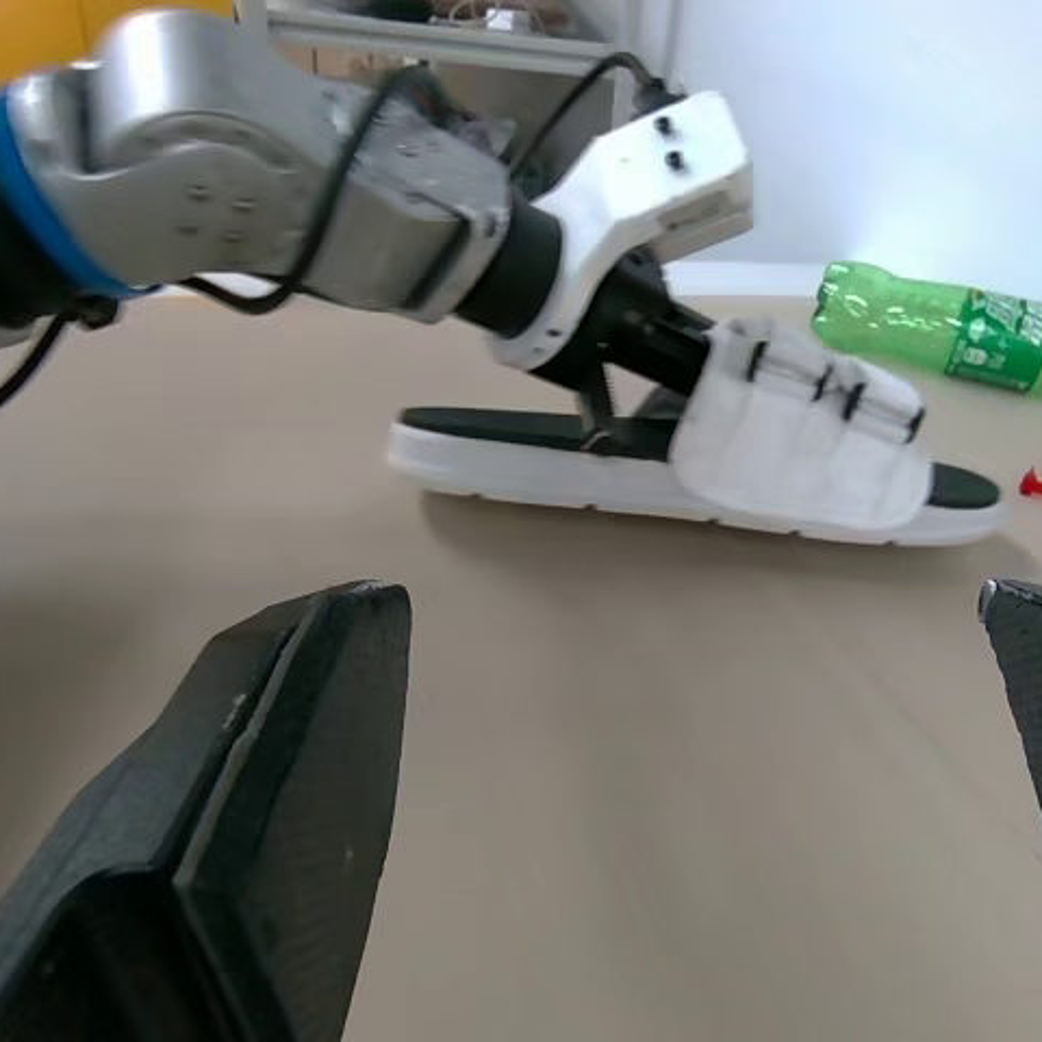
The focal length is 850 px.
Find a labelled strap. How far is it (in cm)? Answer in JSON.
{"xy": [795, 433], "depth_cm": 31.2}
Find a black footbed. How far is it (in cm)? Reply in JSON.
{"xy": [641, 439], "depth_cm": 32.2}
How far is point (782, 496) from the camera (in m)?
0.32
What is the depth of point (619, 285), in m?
0.30
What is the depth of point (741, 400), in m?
0.31
